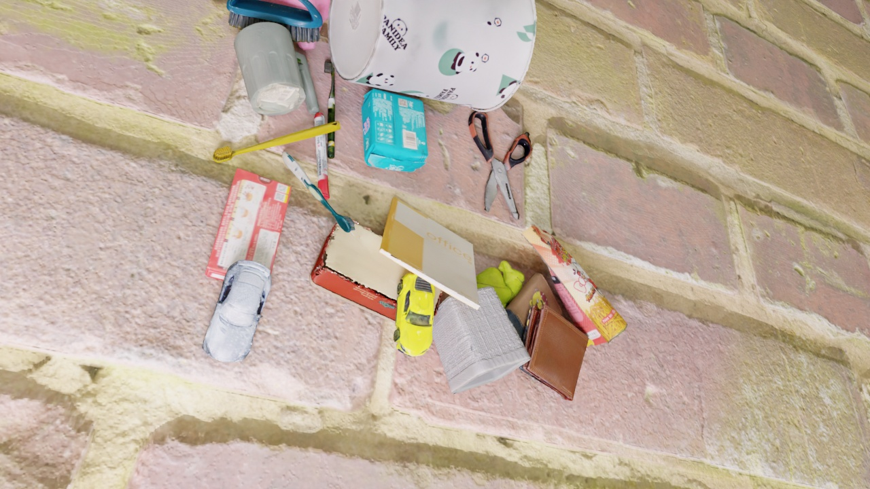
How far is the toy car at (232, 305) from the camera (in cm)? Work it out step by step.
Endpoints: (254, 261), (220, 361)
True span ≈ 12.4 cm
Apparent span = sqrt((254 - 220)^2 + (361 - 261)^2) = 106 px
Focal length ≈ 620 px
Depth = focal length * true span / apparent span = 620 * 12.4 / 106 = 72.5 cm
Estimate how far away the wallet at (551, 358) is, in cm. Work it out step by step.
Endpoints: (534, 306), (571, 400)
True span ≈ 14.5 cm
Apparent span = sqrt((571 - 534)^2 + (400 - 306)^2) = 101 px
Depth = focal length * true span / apparent span = 620 * 14.5 / 101 = 89.0 cm
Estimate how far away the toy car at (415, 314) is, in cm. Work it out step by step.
Endpoints: (419, 276), (411, 356)
True span ≈ 9.9 cm
Apparent span = sqrt((419 - 411)^2 + (356 - 276)^2) = 80 px
Depth = focal length * true span / apparent span = 620 * 9.9 / 80 = 76.7 cm
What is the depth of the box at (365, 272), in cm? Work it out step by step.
Endpoints: (321, 248), (398, 284)
True span ≈ 11.4 cm
Apparent span = sqrt((398 - 321)^2 + (284 - 248)^2) = 85 px
Depth = focal length * true span / apparent span = 620 * 11.4 / 85 = 83.2 cm
